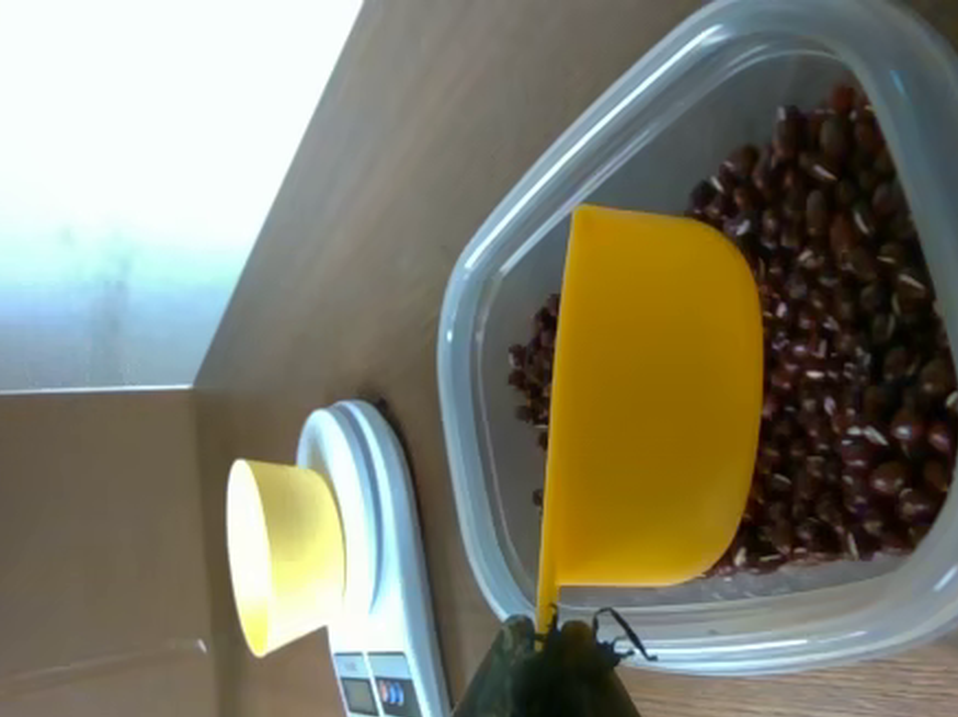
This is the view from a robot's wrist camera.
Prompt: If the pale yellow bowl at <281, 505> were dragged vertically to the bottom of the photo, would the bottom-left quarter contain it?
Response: Yes.

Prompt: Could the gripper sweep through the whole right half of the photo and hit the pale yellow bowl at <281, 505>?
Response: No.

